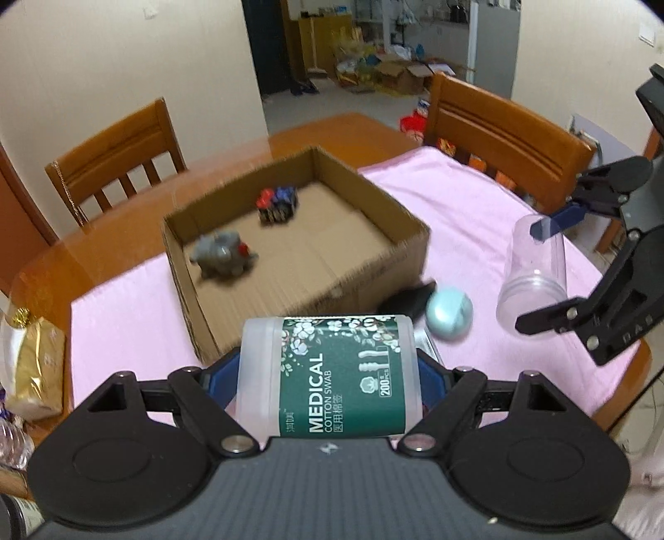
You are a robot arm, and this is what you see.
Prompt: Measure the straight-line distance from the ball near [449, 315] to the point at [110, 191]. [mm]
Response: 1997

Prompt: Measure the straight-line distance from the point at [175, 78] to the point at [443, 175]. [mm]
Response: 1815

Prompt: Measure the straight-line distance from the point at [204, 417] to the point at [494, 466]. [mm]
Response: 68

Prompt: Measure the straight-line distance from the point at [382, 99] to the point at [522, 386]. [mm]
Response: 3168

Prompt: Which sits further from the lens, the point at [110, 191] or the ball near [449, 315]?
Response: point at [110, 191]

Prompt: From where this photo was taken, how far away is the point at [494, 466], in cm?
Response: 4.7

